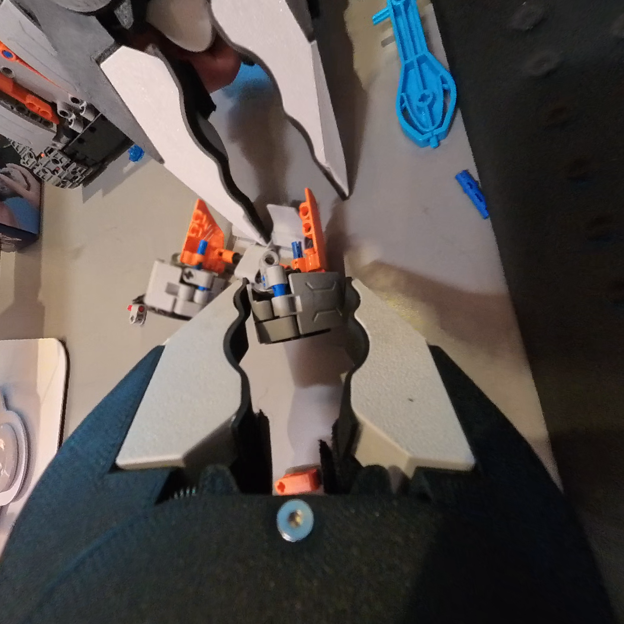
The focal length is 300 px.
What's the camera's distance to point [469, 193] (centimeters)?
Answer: About 14 centimeters from the camera.
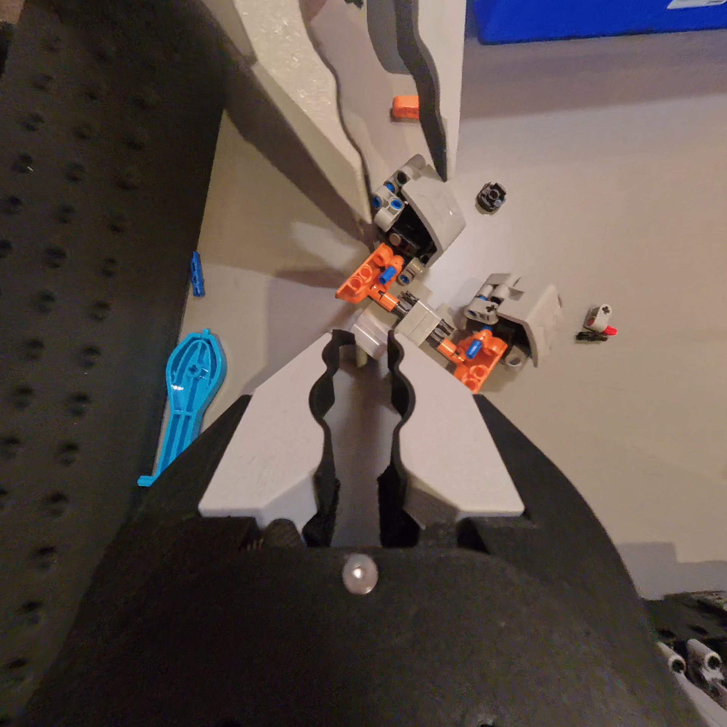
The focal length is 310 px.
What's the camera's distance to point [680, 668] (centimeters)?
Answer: About 12 centimeters from the camera.
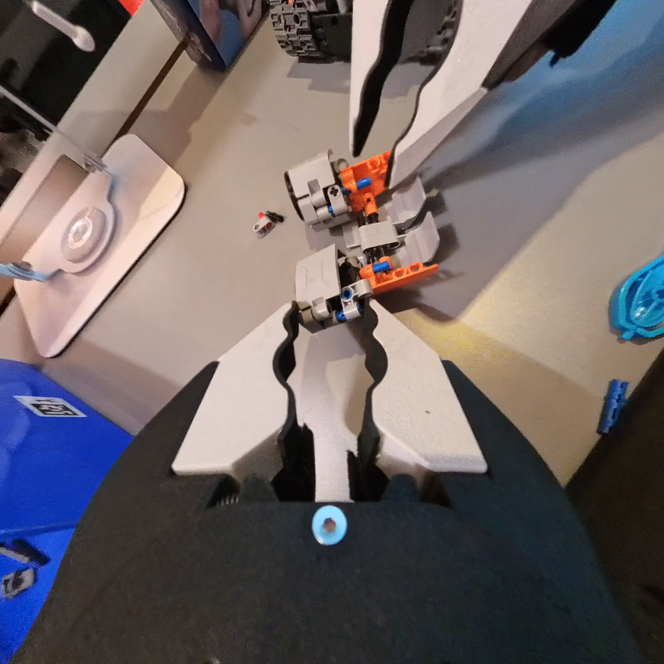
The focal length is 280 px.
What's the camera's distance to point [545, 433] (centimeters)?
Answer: About 13 centimeters from the camera.
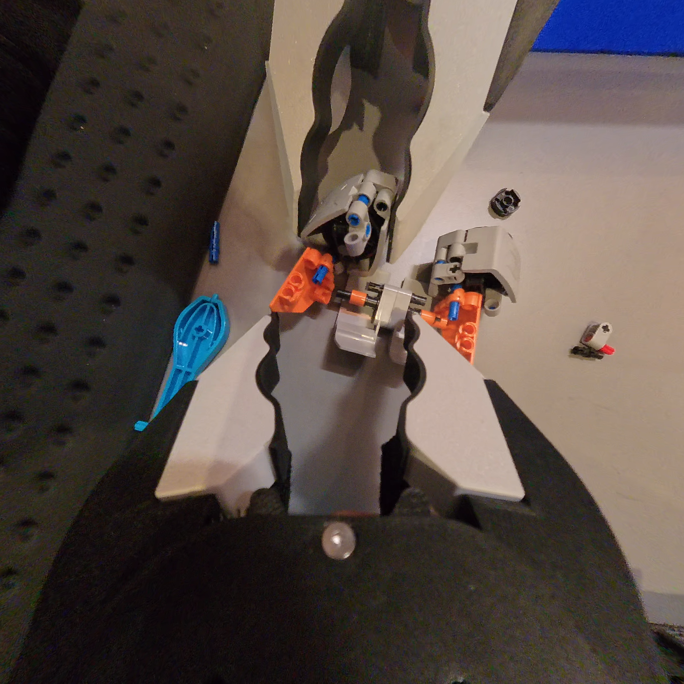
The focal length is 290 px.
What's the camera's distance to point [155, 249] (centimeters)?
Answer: About 15 centimeters from the camera.
